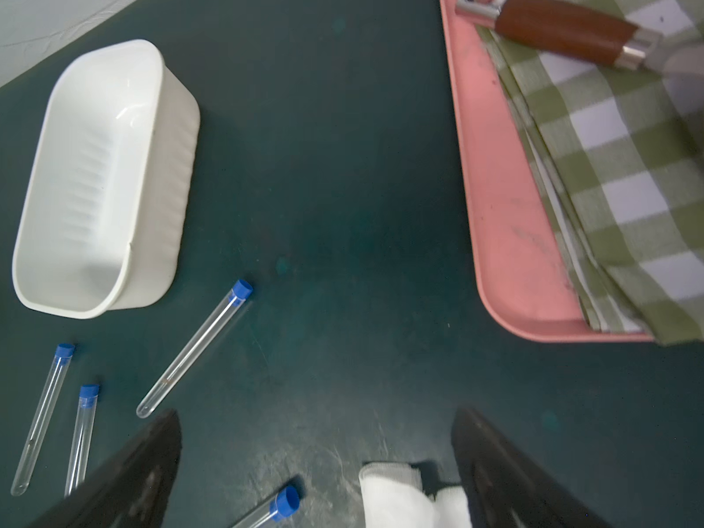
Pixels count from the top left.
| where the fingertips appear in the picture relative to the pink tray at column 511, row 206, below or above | below |
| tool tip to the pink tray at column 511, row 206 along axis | 13.4 centimeters |
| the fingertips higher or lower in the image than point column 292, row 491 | higher |
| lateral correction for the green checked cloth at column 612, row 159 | right |
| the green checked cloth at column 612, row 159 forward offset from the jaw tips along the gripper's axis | 12.9 centimeters |
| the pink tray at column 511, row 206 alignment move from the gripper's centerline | 13.4 centimeters right / 2.7 centimeters up |
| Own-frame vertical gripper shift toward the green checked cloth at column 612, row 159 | up |
